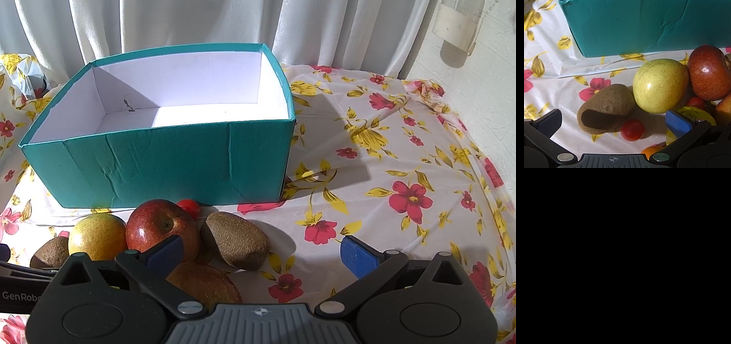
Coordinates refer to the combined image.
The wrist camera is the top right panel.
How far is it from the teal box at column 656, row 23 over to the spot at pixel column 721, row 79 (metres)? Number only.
0.096
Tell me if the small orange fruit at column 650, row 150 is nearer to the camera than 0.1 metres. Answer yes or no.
no
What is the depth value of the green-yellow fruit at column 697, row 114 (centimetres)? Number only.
14.8
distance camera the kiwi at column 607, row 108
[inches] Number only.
6.5
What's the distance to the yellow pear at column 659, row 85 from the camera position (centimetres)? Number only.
16.0
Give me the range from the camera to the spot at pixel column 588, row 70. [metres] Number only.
0.219
